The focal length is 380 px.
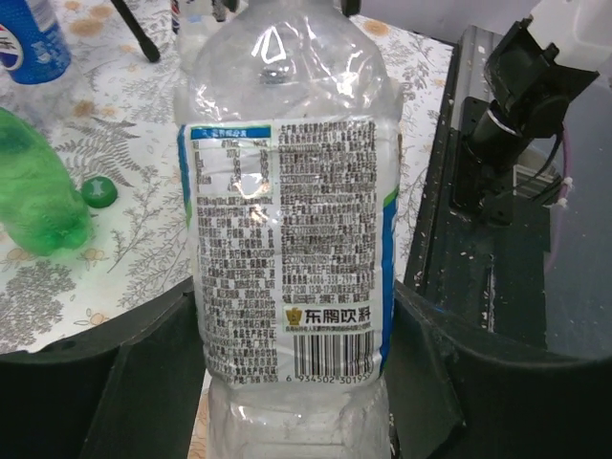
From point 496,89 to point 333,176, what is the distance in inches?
14.16

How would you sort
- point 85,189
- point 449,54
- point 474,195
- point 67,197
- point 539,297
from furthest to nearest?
point 449,54, point 474,195, point 539,297, point 85,189, point 67,197

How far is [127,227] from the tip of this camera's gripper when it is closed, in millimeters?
249

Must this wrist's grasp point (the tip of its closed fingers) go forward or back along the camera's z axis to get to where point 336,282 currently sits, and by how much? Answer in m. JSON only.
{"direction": "back", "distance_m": 0.055}

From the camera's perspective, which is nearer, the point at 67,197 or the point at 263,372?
the point at 263,372

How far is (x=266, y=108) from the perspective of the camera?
0.303 feet

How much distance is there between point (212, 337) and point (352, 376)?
0.04 m

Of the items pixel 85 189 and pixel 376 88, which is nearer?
pixel 376 88

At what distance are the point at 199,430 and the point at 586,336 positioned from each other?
402 mm

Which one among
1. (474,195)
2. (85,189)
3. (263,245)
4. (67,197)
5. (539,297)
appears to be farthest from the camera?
(474,195)

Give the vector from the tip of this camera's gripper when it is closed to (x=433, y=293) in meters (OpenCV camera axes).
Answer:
(0.131, 0.039, 0.208)

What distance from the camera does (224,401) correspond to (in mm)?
99

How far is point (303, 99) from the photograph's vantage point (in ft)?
0.30

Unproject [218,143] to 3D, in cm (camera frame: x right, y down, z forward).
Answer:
(-1.9, -2.2, 9.1)

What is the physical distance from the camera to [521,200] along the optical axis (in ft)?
1.42

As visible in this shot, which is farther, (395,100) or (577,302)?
(577,302)

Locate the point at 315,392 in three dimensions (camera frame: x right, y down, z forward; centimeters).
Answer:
(0.4, 4.1, 9.7)

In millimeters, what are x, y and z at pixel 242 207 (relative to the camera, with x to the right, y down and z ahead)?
(-14, -6, 91)

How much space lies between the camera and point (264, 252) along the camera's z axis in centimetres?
9.2

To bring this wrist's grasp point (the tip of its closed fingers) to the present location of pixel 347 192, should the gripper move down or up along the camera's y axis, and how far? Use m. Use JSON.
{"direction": "up", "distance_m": 0.028}

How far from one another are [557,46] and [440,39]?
37.4 cm

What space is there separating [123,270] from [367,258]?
11.15 inches

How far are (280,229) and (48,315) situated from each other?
0.29 metres

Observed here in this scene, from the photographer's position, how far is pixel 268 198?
91 mm

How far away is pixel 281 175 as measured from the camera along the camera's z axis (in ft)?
0.30

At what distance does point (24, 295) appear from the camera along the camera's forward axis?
11.73 inches

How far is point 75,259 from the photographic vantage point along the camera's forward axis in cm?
32.0
